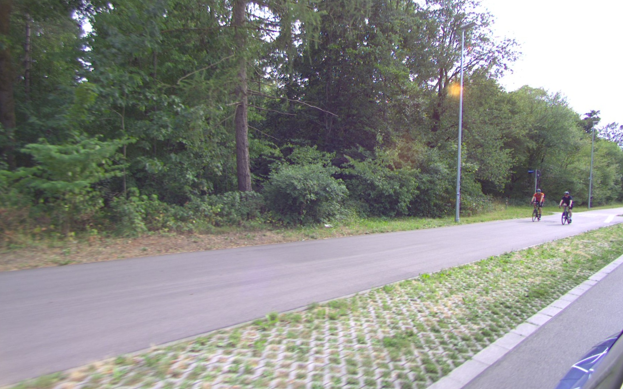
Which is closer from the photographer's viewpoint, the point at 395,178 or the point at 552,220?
the point at 395,178

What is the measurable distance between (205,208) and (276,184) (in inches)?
106

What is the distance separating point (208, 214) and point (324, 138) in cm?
1073

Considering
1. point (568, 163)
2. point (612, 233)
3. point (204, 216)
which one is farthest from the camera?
point (568, 163)

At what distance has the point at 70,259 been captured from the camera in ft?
19.9

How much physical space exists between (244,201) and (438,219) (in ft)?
30.7

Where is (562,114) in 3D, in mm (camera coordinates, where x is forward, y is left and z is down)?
(36380, -25501, -7901)

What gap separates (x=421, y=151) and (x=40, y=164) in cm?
1553

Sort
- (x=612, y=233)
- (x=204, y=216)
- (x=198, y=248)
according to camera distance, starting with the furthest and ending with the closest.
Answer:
(x=612, y=233) > (x=204, y=216) > (x=198, y=248)

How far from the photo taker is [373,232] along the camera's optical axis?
11.2 metres

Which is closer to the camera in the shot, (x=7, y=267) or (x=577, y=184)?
(x=7, y=267)

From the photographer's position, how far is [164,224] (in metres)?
8.65

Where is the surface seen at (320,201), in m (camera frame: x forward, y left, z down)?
(11.57, -0.30, 0.23)

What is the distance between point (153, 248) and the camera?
7338 mm

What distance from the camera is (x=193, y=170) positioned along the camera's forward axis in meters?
10.3

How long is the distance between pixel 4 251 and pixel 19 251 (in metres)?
0.21

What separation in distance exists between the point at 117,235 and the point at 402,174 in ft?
36.6

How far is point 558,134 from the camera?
36.9 meters

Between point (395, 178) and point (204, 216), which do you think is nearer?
point (204, 216)

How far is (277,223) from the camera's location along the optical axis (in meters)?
10.5

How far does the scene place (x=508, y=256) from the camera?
309 inches

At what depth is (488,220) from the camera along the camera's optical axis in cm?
1699

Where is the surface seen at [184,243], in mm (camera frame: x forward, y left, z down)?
(7830, 2853, 1074)
